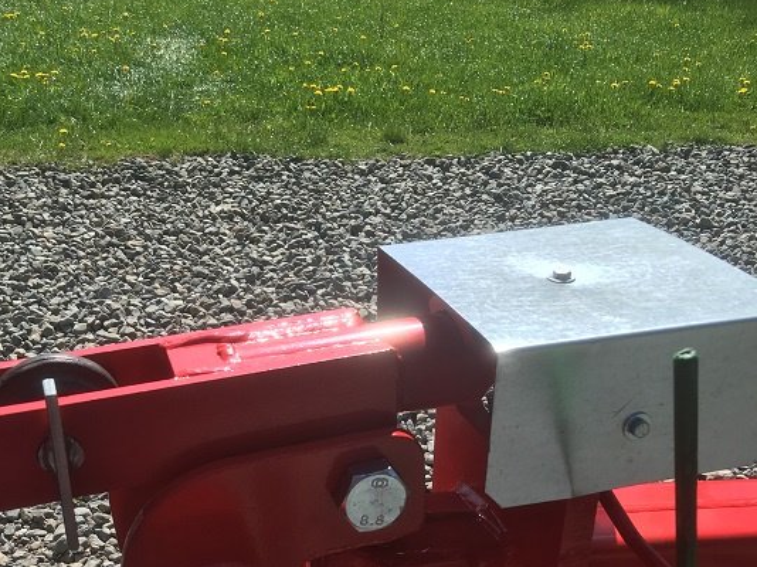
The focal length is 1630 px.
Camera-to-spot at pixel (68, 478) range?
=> Approximately 83.5 cm.
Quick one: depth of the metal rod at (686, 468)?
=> 85.6 cm, roughly.
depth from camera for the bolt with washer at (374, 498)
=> About 88.3 cm from the camera.
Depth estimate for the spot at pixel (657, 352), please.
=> I'd estimate 84.7 cm.
